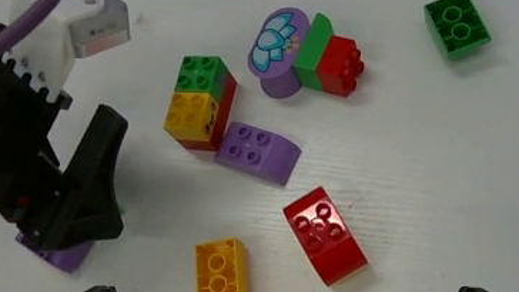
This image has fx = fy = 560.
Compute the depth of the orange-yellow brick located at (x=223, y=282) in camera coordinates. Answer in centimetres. 39.6 centimetres
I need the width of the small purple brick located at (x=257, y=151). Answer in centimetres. 3.3 centimetres
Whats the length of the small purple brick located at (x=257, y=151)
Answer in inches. 2.2 inches
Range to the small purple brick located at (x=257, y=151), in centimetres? 41.0 centimetres
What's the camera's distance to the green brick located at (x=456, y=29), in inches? 15.7 inches
